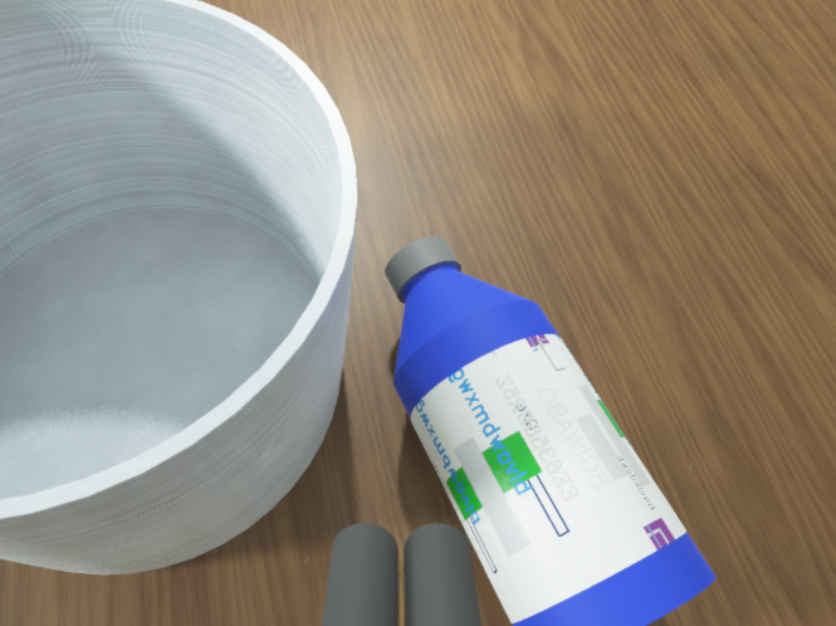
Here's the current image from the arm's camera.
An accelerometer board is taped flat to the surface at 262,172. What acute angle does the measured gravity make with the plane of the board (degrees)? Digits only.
3
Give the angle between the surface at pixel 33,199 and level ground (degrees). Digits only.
87
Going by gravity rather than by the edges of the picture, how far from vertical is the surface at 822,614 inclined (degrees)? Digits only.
90
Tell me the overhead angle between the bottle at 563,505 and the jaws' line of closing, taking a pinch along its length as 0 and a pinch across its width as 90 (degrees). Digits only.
65
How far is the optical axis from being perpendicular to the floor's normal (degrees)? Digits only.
61
